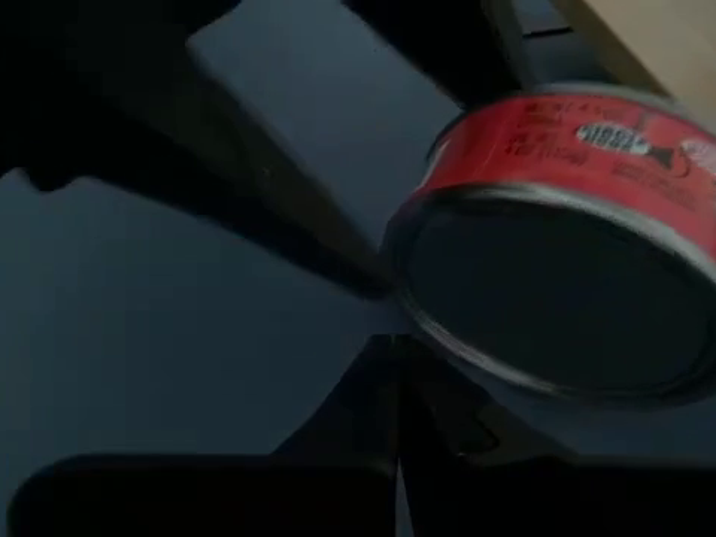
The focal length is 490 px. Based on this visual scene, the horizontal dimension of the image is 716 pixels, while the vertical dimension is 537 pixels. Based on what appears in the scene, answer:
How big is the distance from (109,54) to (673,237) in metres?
0.095

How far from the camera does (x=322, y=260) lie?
0.317 ft

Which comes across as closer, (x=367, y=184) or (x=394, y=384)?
(x=394, y=384)

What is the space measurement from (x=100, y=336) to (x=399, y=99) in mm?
156

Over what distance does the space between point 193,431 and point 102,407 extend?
1.12 inches

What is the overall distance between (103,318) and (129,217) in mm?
41

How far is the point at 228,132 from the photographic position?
82 millimetres

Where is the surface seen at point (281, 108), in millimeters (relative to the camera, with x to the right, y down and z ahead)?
(-34, -70, 210)

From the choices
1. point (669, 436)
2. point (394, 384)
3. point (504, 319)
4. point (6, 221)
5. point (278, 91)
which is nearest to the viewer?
point (394, 384)

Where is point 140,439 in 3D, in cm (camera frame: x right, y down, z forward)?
(-6.3, 4.9, 13.7)

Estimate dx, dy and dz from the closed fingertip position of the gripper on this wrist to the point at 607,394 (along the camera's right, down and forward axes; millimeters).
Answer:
(54, 12, 10)

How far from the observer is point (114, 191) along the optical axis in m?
0.182

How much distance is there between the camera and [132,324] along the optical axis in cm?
15.5

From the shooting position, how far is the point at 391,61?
232mm

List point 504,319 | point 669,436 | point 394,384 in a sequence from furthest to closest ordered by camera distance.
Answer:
point 669,436
point 504,319
point 394,384

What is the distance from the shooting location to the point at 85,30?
0.217ft

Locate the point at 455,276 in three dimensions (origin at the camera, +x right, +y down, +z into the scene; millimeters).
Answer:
(23, 2, 113)

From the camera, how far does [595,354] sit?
111 mm

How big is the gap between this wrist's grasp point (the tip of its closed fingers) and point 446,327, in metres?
0.025

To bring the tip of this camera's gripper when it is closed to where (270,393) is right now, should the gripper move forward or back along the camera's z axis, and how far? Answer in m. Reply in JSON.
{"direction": "forward", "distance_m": 0.038}

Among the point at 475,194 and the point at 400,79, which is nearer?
the point at 475,194

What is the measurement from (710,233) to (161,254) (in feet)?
0.509

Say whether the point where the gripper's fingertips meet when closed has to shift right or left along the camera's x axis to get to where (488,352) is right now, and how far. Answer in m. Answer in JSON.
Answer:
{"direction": "right", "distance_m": 0.027}

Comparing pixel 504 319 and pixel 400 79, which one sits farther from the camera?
pixel 400 79

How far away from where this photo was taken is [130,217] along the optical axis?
6.93 inches

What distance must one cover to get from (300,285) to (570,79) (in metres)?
0.169

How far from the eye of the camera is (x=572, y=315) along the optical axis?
0.106 metres
